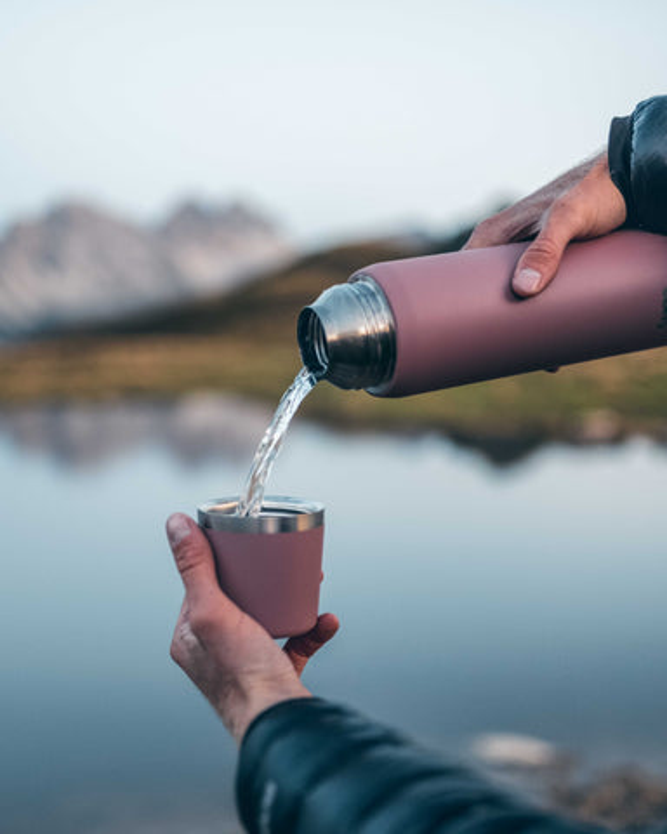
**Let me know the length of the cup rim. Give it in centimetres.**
7.6 cm

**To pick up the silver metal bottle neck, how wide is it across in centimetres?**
6.0 cm

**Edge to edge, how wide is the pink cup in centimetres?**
6.9 cm

